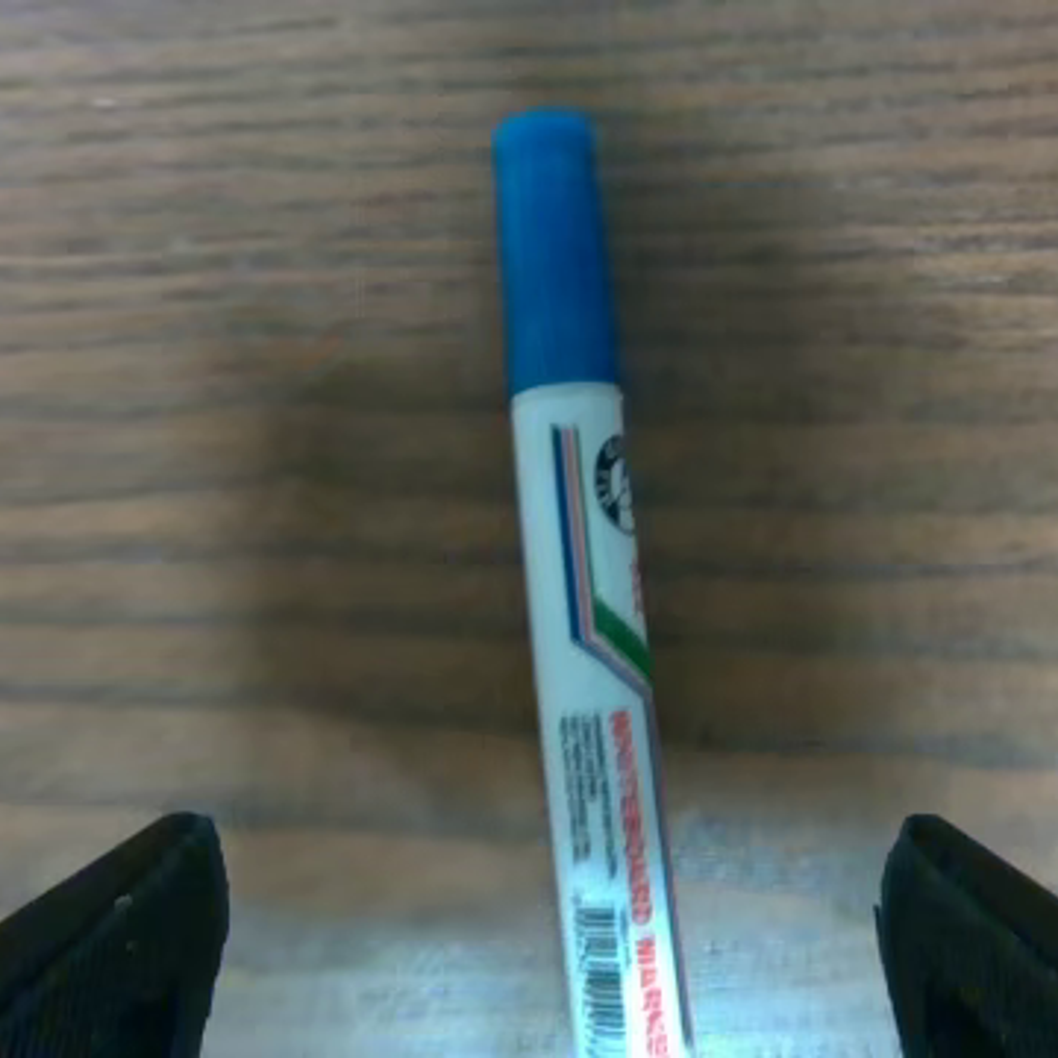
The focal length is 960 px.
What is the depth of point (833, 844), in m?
0.132
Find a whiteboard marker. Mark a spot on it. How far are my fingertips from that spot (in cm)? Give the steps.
Where the fingertips would meet: pixel (536, 868), depth ≈ 9.5 cm
Whiteboard marker: pixel (553, 268), depth ≈ 12.6 cm
Ahead = object depth - fingertip depth = 12.6 - 9.5 = 3.1 cm
Right of the fingertips ≈ 0.2 cm
Down from the fingertips ≈ -6.8 cm
Distance = √(ahead² + right² + down²) = √(3.1² + 0.2² + (-6.8)²) = 7.5 cm
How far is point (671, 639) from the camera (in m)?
0.135
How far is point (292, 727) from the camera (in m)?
0.136
